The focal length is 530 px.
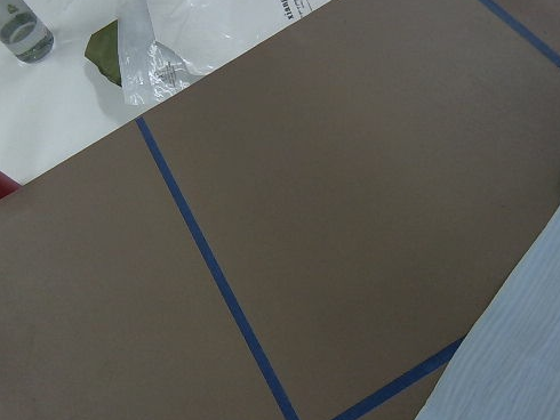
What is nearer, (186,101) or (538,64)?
(538,64)

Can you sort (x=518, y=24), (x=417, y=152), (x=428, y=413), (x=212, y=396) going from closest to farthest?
(x=428, y=413) < (x=212, y=396) < (x=417, y=152) < (x=518, y=24)

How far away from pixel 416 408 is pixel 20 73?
0.77 meters

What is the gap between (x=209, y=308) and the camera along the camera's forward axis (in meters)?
0.51

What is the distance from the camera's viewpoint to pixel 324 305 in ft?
1.58

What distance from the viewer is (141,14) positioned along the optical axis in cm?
79.0

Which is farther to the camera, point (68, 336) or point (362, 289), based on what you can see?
point (68, 336)

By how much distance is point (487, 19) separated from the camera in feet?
1.87

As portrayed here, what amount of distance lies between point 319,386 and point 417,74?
331mm

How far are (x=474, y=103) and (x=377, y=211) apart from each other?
5.97 inches

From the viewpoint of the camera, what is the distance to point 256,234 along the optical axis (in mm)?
527

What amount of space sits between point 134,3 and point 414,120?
0.51 meters

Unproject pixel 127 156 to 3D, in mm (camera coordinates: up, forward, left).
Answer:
(60, 601, 173)

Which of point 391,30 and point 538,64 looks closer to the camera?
point 538,64

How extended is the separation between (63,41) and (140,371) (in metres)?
0.60

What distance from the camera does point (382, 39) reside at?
591mm

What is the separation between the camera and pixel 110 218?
57.1cm

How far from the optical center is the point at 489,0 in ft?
1.90

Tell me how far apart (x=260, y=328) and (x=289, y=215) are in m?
0.11

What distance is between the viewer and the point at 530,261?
458mm

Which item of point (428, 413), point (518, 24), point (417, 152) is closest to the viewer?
point (428, 413)

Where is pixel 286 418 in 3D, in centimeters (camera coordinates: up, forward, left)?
(-17.4, 45.1, -0.5)

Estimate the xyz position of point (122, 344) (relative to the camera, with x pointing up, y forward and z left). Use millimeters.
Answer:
(-128, 510, 150)
